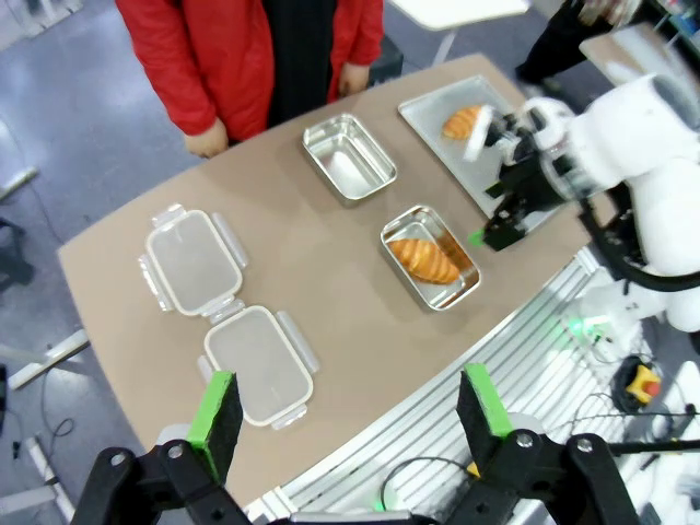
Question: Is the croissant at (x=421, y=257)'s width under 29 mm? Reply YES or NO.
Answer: NO

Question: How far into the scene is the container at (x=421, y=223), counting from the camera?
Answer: The container at (x=421, y=223) is at a depth of 766 mm.

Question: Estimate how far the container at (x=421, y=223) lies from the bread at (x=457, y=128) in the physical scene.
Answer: The estimated distance from the container at (x=421, y=223) to the bread at (x=457, y=128) is 265 mm.

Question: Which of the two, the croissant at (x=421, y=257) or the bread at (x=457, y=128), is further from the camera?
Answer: Comparing how far the croissant at (x=421, y=257) and the bread at (x=457, y=128) are from the camera, the farther is the bread.

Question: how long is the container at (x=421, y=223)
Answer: Tip to tip, the container at (x=421, y=223) measures about 192 mm.

